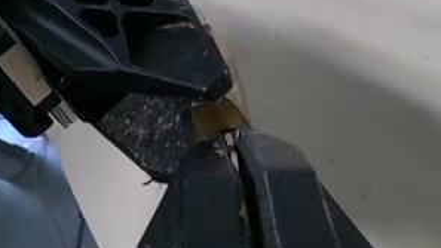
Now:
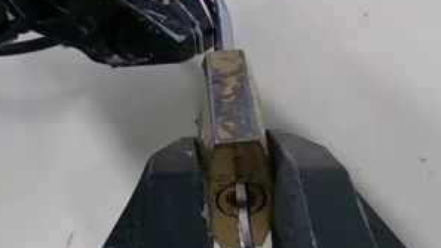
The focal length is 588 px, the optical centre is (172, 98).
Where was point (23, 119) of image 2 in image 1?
hidden
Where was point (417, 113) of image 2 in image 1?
out of view
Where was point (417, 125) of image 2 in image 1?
out of view
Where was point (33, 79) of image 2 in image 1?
hidden
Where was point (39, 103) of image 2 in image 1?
hidden
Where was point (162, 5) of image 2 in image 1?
moved
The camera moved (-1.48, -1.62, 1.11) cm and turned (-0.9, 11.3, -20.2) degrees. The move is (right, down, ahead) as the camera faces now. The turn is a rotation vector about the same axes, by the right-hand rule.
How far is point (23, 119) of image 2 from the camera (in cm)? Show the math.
Same point in image 1: hidden, so can't triangulate
Depth ≈ 27.0 cm
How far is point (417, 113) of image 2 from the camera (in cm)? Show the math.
Same point in image 1: out of view, so can't triangulate
Depth ≈ 19.1 cm
